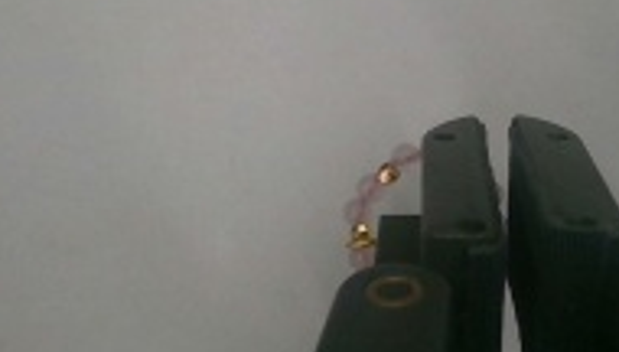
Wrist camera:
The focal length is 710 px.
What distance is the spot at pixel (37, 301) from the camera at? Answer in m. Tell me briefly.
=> Somewhere near 0.139 meters.
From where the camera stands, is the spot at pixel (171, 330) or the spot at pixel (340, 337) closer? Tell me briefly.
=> The spot at pixel (340, 337), I think.
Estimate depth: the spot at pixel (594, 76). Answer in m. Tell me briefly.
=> Close to 0.130 meters.
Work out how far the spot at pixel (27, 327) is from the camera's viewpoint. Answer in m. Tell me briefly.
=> 0.138 meters, roughly.
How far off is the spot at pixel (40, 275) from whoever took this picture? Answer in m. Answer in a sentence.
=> The camera is 0.139 meters from the spot at pixel (40, 275).
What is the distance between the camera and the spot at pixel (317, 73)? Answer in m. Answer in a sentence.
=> I'd say 0.137 meters.
